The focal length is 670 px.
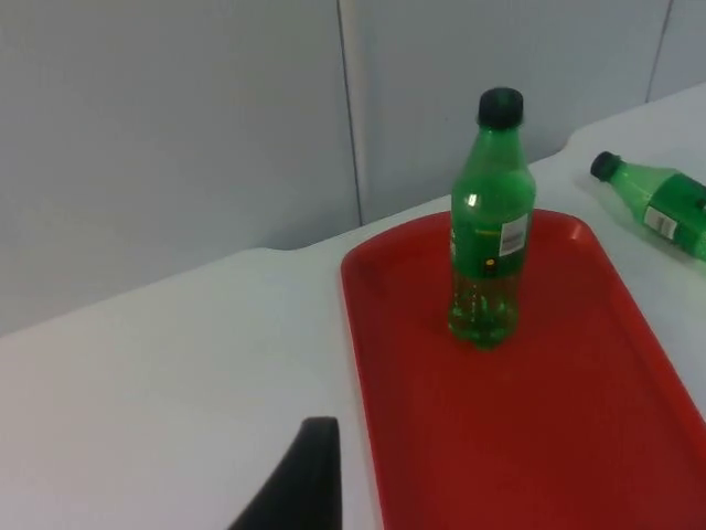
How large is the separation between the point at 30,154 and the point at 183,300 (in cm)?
19.6

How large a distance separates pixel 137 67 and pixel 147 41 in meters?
0.02

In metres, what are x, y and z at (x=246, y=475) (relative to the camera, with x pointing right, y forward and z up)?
(-0.087, 0.532, -0.155)

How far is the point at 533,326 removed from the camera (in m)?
0.61

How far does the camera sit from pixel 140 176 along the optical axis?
613 mm

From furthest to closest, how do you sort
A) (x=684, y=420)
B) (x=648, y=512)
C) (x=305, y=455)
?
(x=684, y=420), (x=648, y=512), (x=305, y=455)

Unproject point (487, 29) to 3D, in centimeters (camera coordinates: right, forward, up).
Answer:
(12.9, 67.5, 24.5)

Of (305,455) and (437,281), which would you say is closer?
(305,455)

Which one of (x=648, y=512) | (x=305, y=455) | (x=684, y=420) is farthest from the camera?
(x=684, y=420)

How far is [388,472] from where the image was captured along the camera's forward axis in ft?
1.68

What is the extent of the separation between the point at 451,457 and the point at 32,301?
420mm

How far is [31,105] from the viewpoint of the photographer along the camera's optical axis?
20.94 inches

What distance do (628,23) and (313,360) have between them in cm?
51.0

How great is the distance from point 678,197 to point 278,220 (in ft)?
1.29

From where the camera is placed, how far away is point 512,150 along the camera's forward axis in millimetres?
465

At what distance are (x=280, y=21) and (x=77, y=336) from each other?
0.35 meters

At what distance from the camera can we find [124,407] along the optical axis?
589 millimetres

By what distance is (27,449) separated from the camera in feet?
1.86

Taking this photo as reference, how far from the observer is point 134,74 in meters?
0.55

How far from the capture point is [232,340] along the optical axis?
0.63 m

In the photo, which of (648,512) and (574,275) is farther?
(574,275)

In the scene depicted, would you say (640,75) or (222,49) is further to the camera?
(640,75)

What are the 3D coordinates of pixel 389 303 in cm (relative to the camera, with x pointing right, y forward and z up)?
(3.1, 64.7, -2.5)
